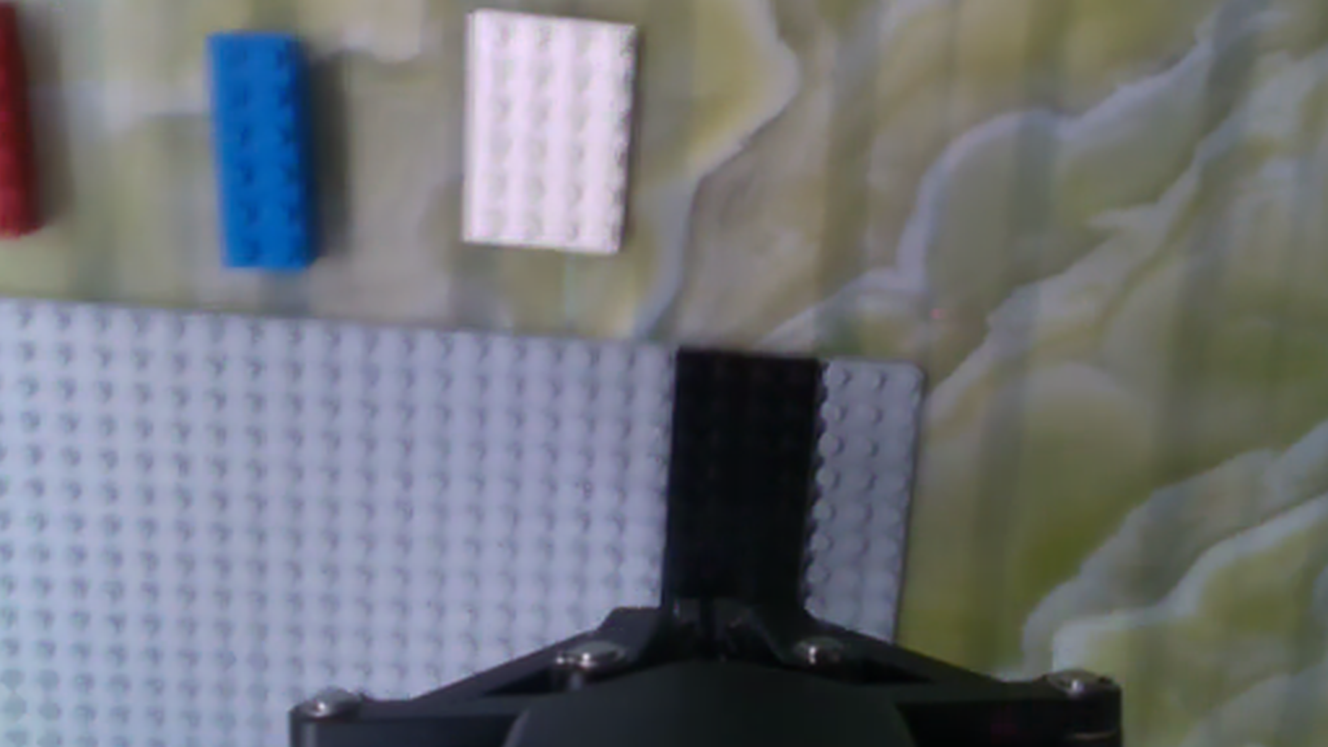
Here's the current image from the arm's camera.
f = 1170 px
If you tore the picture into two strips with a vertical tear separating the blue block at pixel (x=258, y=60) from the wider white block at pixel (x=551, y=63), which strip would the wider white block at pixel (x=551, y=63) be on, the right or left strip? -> right
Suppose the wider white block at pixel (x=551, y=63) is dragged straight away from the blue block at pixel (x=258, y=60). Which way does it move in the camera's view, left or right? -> right
